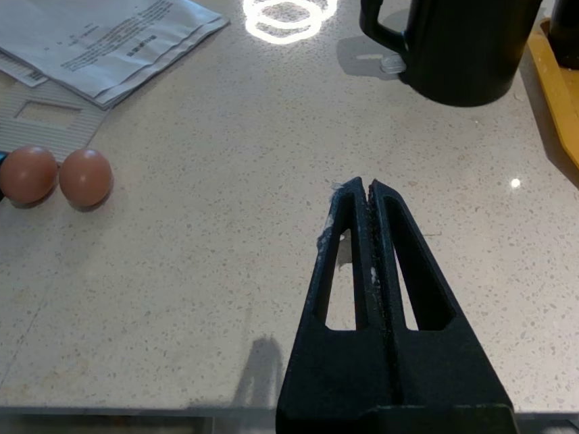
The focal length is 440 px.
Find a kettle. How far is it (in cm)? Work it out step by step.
Location: (458, 46)
Endpoints: (369, 36), (527, 36)
Size in the image = 527 - 369 = 158 px
Real size ≈ 16.1 cm
Depth = focal length * real size / size in the image = 440 * 16.1 / 158 = 44.8 cm
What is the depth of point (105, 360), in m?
0.344
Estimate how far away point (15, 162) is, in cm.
40.3
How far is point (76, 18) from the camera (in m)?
0.581
